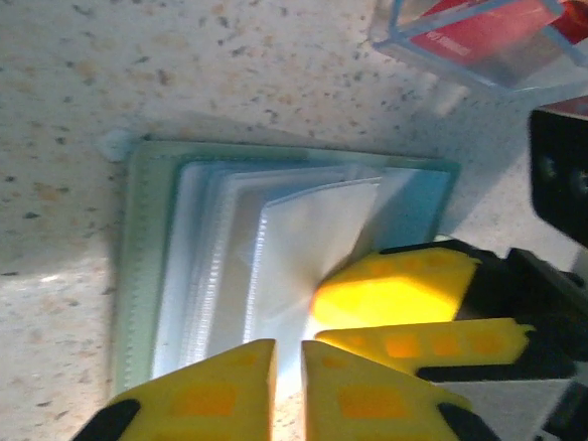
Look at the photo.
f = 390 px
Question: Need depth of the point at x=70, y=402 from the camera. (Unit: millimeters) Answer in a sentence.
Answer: The depth of the point at x=70, y=402 is 113 mm.

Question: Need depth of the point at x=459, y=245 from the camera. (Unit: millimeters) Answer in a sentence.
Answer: The depth of the point at x=459, y=245 is 166 mm.

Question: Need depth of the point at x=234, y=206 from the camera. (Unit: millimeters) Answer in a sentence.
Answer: The depth of the point at x=234, y=206 is 109 mm.

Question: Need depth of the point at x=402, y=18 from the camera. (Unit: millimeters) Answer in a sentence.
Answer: The depth of the point at x=402, y=18 is 133 mm.

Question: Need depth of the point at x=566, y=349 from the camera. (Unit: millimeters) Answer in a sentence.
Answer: The depth of the point at x=566, y=349 is 107 mm.

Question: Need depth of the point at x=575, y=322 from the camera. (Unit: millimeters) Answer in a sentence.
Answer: The depth of the point at x=575, y=322 is 116 mm.

